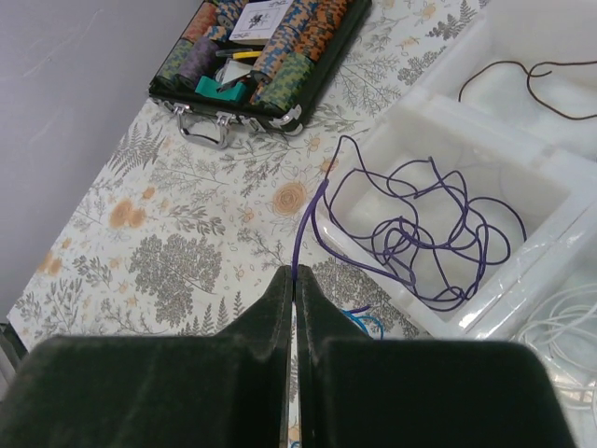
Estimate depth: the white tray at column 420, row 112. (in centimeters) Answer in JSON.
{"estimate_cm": 26.3}
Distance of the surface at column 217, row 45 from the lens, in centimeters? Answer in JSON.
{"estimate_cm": 52.4}
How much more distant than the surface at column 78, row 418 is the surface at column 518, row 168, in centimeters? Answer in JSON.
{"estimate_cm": 19.1}
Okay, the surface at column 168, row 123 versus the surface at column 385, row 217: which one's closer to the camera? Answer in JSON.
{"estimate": "surface at column 385, row 217"}
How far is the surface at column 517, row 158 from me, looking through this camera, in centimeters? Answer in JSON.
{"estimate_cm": 22.0}
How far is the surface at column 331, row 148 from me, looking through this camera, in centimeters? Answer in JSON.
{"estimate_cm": 39.1}
